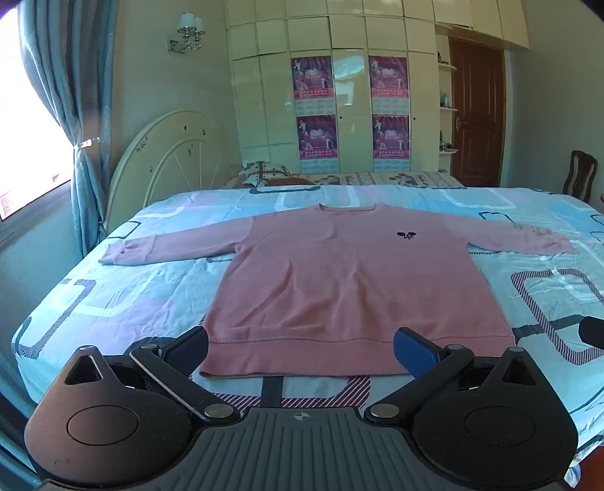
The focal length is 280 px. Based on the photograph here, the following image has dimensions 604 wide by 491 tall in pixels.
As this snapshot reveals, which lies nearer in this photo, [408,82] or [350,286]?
[350,286]

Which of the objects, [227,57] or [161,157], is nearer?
[161,157]

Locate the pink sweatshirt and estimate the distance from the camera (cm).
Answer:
(351,272), 51.7 cm

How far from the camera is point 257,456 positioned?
46 millimetres

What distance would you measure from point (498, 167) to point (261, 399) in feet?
13.61

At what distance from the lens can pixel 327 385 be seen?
318 mm

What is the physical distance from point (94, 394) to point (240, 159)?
9.426 ft

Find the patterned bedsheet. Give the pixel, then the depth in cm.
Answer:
[113,295], 48.8 cm

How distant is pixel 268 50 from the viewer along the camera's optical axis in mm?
2186

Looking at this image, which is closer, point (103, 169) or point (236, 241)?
point (236, 241)

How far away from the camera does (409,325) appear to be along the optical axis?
1.252 feet

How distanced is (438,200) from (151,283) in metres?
0.83

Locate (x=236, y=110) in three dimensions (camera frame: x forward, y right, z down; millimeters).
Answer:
(2538, -681, -1542)

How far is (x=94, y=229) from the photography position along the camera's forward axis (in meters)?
0.86

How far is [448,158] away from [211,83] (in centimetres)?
272.7

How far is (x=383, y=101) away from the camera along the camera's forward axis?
95.37 inches

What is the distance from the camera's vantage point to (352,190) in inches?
36.80

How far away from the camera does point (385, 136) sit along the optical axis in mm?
2610

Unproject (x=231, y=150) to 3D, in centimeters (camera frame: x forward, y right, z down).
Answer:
(236.6, -65.5, -100.5)
